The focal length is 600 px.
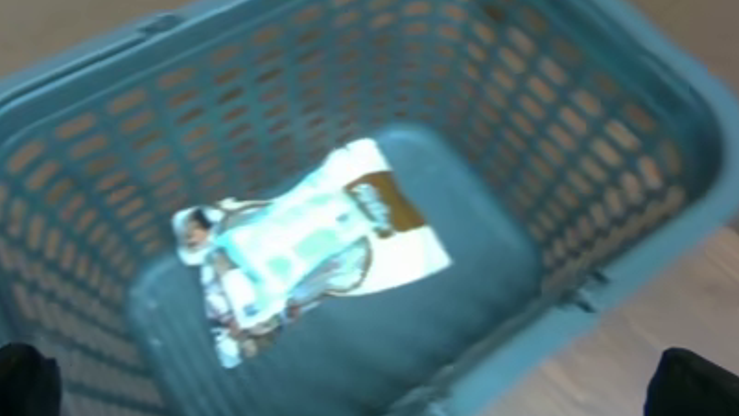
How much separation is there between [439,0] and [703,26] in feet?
0.890

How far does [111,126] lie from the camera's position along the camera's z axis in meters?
0.398

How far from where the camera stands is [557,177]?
0.515 meters

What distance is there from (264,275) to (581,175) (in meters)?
0.270

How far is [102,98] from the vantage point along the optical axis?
375mm

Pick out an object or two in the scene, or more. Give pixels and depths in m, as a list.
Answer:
- snack packet [308, 251]: 0.515 m
- basket [631, 113]: 0.418 m

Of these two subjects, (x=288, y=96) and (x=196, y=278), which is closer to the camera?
(x=288, y=96)

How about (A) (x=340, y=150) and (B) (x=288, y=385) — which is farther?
(A) (x=340, y=150)

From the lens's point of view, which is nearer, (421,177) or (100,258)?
(100,258)

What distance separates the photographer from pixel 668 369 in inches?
3.66

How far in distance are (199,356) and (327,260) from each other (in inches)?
5.50

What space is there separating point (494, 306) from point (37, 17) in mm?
463

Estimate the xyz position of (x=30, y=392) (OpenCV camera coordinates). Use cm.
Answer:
(-5.3, 2.9, 9.3)

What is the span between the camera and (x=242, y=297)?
51.2cm

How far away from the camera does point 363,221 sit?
0.545 meters

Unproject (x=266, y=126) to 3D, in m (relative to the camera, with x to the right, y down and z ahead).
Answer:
(-0.089, -0.071, 0.509)

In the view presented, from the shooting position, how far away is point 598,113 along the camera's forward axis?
443 mm

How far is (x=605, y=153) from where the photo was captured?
45.8 cm
